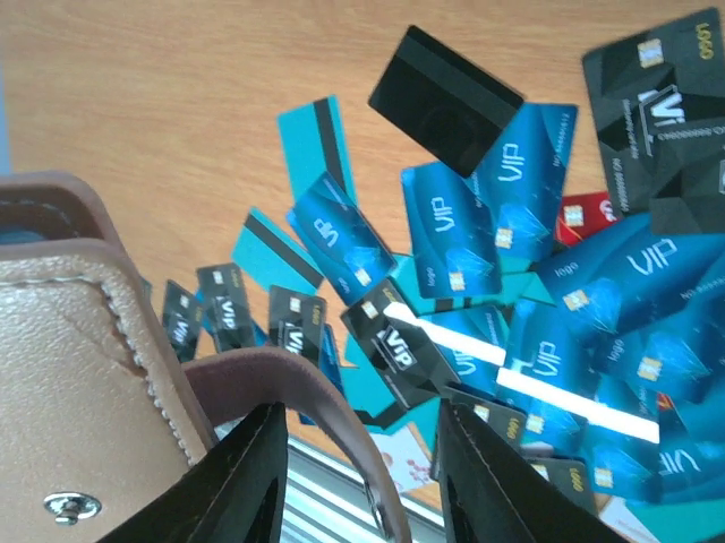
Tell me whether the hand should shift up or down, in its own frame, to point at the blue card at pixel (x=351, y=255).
Down.
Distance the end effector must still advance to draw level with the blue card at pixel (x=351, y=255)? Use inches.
8.6 in.
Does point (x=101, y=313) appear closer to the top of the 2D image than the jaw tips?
Yes.
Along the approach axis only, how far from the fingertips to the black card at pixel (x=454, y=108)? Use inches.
8.1 in.
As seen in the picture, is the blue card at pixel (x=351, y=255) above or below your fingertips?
Above.
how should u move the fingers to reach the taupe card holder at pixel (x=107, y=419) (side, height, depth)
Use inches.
Left by 1.4 in, up by 1.0 in and back by 1.0 in.
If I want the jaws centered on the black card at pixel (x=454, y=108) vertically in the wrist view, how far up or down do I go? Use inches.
Up by 1.7 in.
